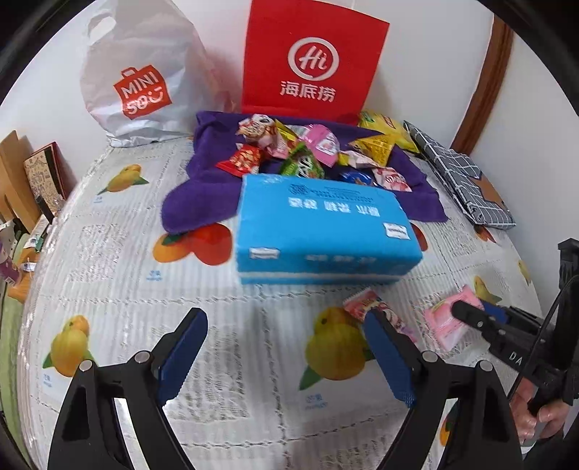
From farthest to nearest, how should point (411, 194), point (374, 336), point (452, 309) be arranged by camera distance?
point (411, 194) → point (452, 309) → point (374, 336)

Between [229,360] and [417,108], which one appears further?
[417,108]

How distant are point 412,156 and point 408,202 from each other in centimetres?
27.1

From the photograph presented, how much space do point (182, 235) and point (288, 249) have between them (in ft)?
0.402

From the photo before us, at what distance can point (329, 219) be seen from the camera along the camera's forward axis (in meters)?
0.166

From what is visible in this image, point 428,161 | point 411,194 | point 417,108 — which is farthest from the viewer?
point 417,108

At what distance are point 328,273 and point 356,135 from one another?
0.330m

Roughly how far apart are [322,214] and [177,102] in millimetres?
304

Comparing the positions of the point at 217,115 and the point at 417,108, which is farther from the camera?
the point at 417,108

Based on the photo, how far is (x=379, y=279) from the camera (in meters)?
0.193

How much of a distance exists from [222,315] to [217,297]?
0.017 meters

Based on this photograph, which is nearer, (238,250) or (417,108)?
(238,250)

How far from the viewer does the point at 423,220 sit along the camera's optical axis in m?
0.283

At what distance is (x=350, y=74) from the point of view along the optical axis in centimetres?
28.4

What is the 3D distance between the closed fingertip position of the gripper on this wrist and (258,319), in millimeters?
51

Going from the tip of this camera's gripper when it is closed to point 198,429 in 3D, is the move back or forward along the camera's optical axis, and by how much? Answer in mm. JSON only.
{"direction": "back", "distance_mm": 20}

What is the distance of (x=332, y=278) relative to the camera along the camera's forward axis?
0.186 m

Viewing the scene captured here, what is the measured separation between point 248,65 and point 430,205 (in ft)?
1.191

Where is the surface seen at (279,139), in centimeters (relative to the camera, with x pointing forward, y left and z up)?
(29.6, 1.0, 16.3)

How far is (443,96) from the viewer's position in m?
0.407

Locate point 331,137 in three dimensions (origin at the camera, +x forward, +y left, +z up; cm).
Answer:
(25.7, -5.9, 14.8)

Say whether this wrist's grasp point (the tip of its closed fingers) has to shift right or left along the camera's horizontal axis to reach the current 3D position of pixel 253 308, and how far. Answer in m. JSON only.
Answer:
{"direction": "left", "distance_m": 0.026}

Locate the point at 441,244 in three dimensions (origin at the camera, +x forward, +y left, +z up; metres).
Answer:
(0.261, -0.221, 0.009)

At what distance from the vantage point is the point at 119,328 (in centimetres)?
14.3

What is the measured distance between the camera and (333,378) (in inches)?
5.81

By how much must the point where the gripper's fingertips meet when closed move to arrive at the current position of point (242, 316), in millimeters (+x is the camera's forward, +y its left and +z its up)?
(41, 35, -18)

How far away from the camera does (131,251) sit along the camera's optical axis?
0.188 meters
